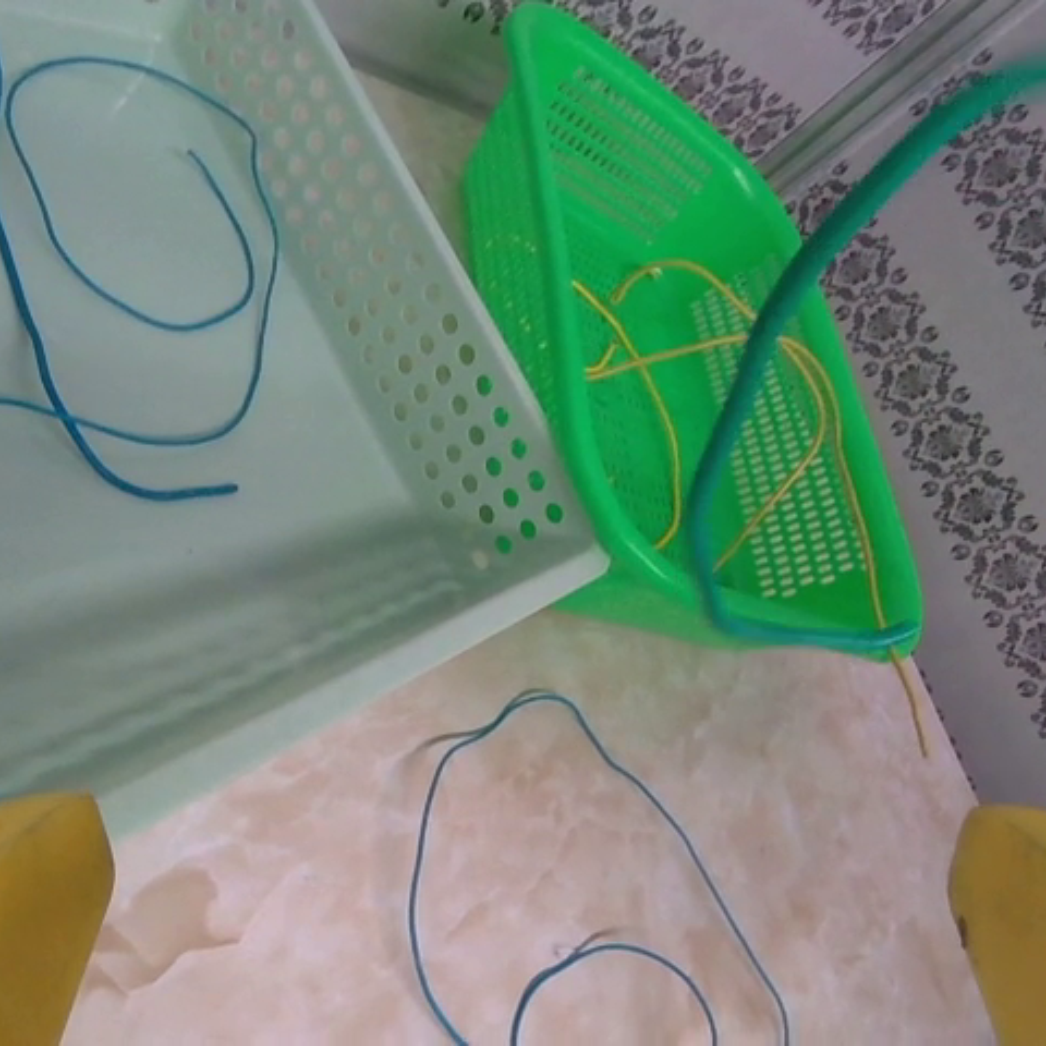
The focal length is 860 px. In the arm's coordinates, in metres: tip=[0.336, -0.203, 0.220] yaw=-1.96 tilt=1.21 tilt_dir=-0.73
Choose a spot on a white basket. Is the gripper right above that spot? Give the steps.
White basket: at (51, 630)
Where the gripper would land: (7, 1009)
Offset right in the picture ≈ -0.022 m (measured in the arm's xy plane; from this camera angle, the point appears right of the landing spot)
Offset up in the picture ≈ 0.101 m
Picture right, in the arm's axes = (cos(yaw), sin(yaw)) = (cos(-1.96), sin(-1.96)) = (-0.379, -0.925)
Picture up, in the arm's axes = (-sin(yaw), cos(yaw)) = (0.925, -0.379)
Move = offset right * picture right + offset up * picture up = -0.022 * (-0.379, -0.925) + 0.101 * (0.925, -0.379) = (0.102, -0.018) m
Target = tip + move = (0.336, -0.203) + (0.102, -0.018) = (0.438, -0.221) m
Length of the move = sqrt(0.102^2 + (-0.018)^2) = 0.104 m
Lined up (within 0.02 m)? 0.104 >= 0.02, so no
